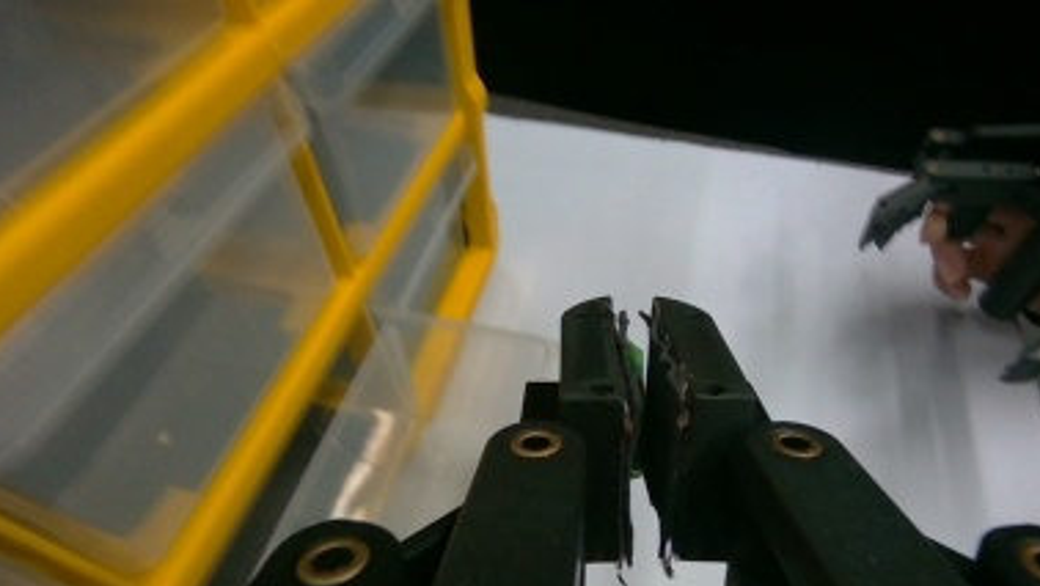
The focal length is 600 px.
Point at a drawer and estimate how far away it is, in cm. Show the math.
Location: (136, 367)
Edges: (31, 525), (289, 122)
Size in pixels = sqrt((289 - 31)^2 + (525 - 122)^2) = 479 px
Physical size: about 11.6 cm
Depth = focal length * physical size / size in pixels = 600 * 11.6 / 479 = 14.5 cm
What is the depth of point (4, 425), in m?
0.111
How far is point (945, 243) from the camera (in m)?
0.323
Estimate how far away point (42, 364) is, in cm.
11.5
